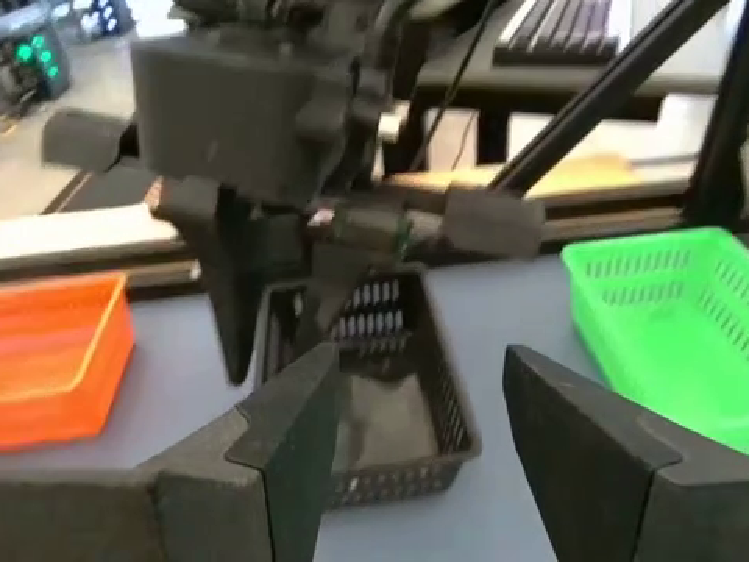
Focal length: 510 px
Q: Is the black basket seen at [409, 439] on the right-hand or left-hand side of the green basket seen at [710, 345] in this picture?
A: Left.
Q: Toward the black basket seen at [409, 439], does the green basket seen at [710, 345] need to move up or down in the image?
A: Down.
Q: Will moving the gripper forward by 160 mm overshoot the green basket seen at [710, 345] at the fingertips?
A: No.
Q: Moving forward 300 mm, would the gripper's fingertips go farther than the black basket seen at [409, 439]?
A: Yes.
